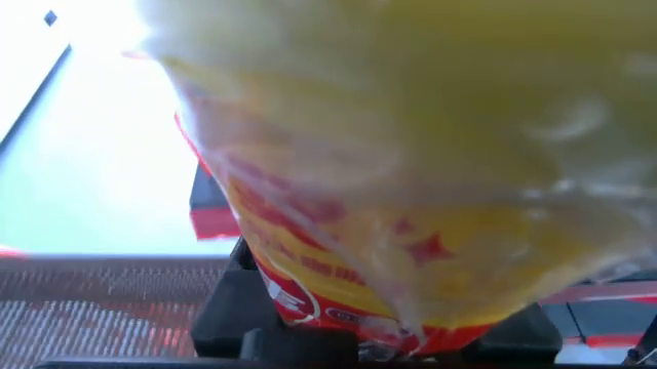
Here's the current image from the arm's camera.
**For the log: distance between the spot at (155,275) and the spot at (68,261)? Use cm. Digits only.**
10.1

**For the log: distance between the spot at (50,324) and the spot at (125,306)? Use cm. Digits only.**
8.9

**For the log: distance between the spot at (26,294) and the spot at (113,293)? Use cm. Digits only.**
10.7

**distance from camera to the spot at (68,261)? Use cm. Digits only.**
40.1

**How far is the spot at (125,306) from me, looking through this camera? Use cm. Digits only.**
43.4

